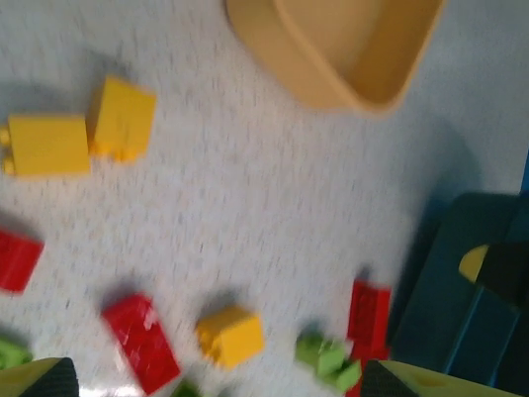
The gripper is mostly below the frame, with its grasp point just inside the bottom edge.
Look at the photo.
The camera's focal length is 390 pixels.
the yellow lego @ [122, 109] depth from viewpoint: 22 cm
the yellow lego @ [122, 109] sideways distance from gripper: left by 6 cm
Wrist-cam up/down from the gripper axis toward the yellow lego @ [122, 109]: up
